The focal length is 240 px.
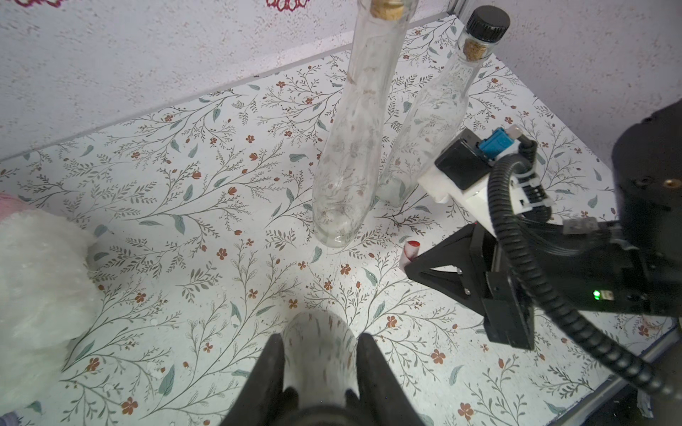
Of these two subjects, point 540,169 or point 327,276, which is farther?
point 540,169

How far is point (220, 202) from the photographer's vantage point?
406 mm

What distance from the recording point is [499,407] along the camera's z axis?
0.313 metres

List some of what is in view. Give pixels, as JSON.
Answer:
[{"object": "label", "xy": [412, 250]}]

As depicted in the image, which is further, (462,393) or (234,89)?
(234,89)

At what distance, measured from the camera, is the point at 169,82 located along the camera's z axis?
485 millimetres

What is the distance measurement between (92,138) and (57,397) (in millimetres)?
394

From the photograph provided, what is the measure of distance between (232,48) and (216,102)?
4.44 inches

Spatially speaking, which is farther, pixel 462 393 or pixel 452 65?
pixel 462 393

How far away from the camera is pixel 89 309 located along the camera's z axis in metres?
0.265

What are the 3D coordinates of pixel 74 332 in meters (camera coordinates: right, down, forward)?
(-0.269, 0.124, 0.256)

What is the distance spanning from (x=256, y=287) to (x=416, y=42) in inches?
24.52

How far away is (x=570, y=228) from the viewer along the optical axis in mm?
176

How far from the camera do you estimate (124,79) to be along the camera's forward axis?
0.445 metres

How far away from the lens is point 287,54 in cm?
55.2

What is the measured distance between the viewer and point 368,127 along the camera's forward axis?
0.171 meters

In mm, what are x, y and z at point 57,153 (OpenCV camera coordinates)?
(-490, -98, 435)

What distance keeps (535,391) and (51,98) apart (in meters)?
0.871
